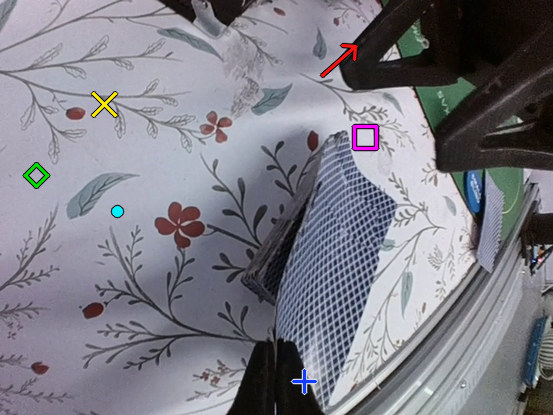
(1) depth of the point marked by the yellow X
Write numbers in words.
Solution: one hundred two millimetres
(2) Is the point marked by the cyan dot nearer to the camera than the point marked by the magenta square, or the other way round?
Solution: the point marked by the cyan dot
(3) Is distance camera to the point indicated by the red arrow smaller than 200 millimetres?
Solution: yes
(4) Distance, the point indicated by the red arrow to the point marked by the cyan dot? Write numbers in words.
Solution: one hundred twelve millimetres
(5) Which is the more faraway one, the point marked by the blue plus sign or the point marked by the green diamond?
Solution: the point marked by the green diamond
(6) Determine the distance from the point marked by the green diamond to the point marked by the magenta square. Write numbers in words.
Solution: one hundred seventy-seven millimetres
